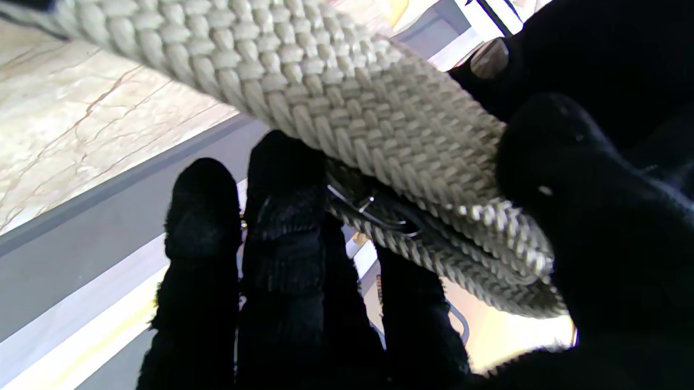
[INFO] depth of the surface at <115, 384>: 30cm.
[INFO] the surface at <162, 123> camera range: 35cm.
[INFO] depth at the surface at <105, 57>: 22cm.
